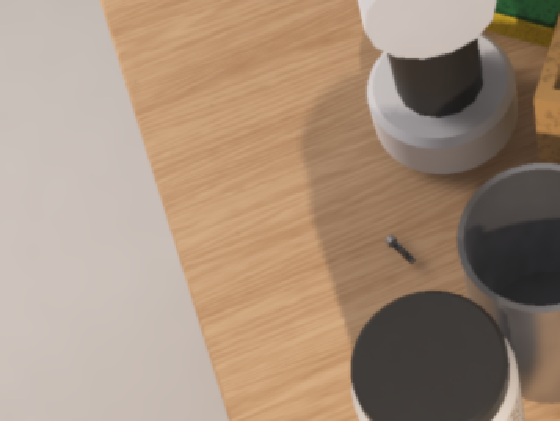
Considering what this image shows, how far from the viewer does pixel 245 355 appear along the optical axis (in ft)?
2.121

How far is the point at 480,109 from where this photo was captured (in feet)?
2.121

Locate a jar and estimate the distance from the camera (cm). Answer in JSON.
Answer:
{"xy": [443, 410], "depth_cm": 46.2}

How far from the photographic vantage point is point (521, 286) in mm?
624

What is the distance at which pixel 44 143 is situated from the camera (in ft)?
5.053

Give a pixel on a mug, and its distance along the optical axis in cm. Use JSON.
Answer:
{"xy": [557, 259], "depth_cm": 61.2}

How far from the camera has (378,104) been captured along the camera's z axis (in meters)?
0.663

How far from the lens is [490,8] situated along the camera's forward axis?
1.838 ft

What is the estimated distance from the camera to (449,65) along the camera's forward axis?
61.1cm

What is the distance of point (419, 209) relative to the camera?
66.5 centimetres

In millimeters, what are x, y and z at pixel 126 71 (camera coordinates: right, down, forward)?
(-93, -85, 759)
